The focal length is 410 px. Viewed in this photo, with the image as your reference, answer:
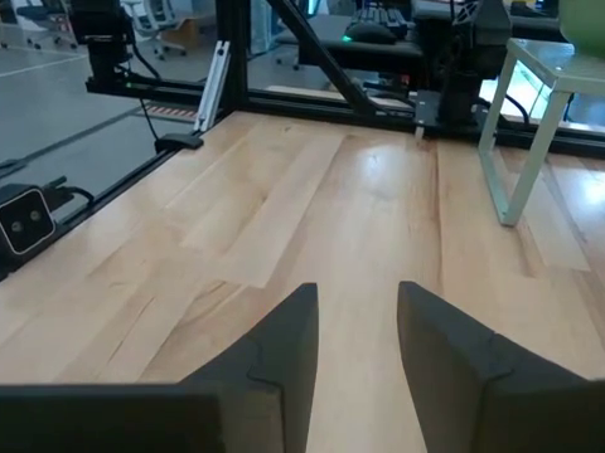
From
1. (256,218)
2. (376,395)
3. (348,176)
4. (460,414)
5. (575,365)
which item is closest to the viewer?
(460,414)

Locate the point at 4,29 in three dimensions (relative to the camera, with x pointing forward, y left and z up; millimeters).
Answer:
(3987, 2789, 1852)

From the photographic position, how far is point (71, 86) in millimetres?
3348

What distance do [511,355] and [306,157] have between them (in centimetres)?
48.4

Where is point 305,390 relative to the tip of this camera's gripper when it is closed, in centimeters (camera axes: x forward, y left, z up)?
(-3.0, 1.5, -1.2)

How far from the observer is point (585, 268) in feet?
1.17

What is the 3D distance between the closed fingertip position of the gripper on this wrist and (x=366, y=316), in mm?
200

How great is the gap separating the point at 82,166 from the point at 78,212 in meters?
2.05

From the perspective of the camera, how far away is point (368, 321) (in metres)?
0.30

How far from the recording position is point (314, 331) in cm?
8.6

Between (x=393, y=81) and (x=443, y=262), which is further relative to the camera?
(x=393, y=81)

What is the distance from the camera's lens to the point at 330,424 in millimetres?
229

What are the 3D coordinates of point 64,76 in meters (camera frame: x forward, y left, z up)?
(3.572, 2.007, 1.277)

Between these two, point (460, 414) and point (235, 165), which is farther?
point (235, 165)

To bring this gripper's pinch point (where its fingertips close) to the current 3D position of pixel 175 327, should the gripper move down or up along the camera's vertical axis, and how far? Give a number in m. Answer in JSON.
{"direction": "down", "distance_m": 0.051}

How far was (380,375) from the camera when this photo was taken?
10.12 inches

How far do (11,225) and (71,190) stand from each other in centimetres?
7.9

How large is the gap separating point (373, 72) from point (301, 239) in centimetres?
71.0

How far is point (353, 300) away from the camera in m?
0.32

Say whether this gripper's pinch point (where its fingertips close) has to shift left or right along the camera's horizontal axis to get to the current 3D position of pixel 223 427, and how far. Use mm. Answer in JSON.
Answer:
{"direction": "left", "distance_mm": 23}

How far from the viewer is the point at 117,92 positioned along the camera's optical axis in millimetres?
739

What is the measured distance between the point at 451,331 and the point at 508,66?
54.5 centimetres

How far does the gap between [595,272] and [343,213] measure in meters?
0.24

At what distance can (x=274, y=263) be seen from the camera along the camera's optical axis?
1.148 feet

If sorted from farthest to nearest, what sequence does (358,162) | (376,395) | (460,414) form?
(358,162)
(376,395)
(460,414)

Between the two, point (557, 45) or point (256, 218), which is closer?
point (256, 218)

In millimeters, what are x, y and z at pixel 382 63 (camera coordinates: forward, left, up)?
(937, -185, 375)
